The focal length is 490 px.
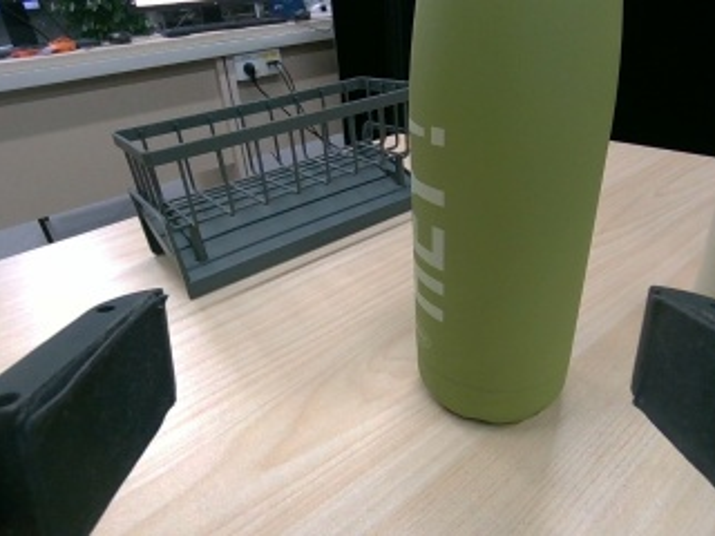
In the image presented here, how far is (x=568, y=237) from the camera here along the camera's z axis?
0.550ft

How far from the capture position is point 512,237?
0.540 ft

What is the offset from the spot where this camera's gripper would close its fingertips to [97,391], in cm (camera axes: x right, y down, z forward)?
(-4.8, 1.0, -4.4)

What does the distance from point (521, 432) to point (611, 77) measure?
145 mm

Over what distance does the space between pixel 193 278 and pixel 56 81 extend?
1307 millimetres

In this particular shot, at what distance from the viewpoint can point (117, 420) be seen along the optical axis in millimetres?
75

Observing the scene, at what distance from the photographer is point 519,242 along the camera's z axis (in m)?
0.165

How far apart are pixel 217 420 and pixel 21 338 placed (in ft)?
0.566

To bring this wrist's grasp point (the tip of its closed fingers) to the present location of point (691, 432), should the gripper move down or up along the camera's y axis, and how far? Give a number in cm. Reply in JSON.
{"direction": "down", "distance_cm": 2.0}

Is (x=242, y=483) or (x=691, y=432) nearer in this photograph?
(x=691, y=432)

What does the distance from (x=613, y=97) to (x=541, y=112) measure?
0.030 m

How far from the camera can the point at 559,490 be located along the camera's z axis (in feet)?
0.603

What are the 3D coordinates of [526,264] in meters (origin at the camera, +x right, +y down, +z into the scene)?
(0.059, -0.001, 0.170)

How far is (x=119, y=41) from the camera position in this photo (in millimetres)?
1539

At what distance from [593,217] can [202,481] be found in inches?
7.43

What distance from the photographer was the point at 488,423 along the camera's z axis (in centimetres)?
21.6

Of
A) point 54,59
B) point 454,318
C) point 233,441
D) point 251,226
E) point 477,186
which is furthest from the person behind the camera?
point 54,59

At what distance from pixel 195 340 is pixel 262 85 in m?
1.582

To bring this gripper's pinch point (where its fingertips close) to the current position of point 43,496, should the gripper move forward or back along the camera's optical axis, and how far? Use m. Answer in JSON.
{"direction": "back", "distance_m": 0.055}

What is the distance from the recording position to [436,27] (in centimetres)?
14.4

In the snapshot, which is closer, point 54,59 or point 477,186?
point 477,186

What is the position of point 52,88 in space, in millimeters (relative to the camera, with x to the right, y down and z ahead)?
(-837, -495, 1334)

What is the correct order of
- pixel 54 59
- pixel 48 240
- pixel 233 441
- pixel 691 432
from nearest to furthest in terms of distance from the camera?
pixel 691 432, pixel 233 441, pixel 54 59, pixel 48 240

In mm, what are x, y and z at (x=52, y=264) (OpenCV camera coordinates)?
(-257, -3, 410)

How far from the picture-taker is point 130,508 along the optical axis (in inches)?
7.74

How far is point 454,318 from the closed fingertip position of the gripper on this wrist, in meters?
0.082
